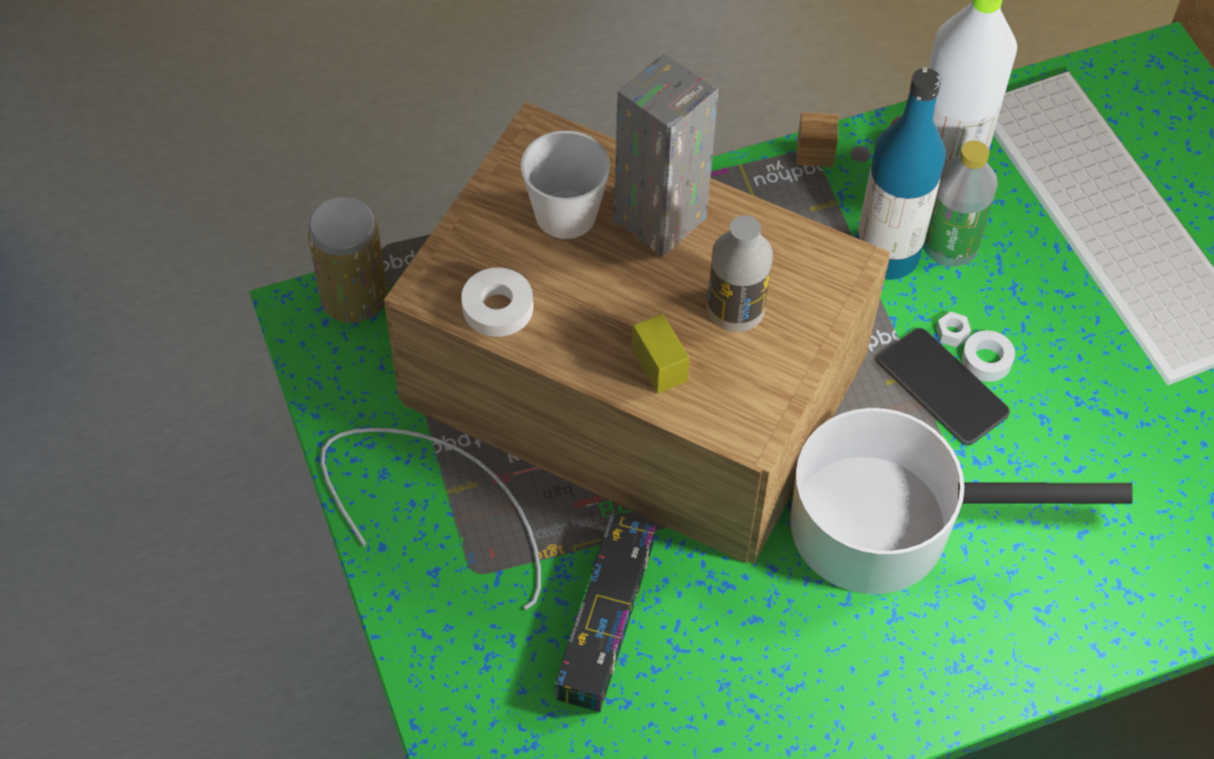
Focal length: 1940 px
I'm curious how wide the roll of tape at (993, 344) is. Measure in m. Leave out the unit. 0.05
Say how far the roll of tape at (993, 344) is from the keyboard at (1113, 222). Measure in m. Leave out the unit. 0.23
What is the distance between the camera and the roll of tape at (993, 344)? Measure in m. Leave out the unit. 2.16
